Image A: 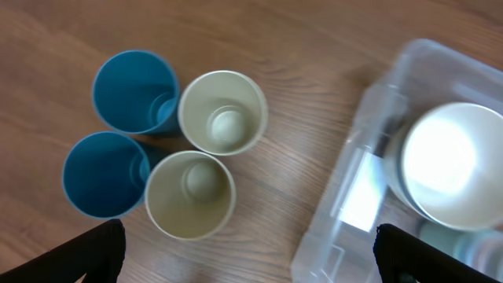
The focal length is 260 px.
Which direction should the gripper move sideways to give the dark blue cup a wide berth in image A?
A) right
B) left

A

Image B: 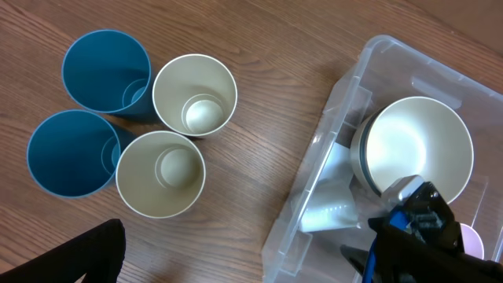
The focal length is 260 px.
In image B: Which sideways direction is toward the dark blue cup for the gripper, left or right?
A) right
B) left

B

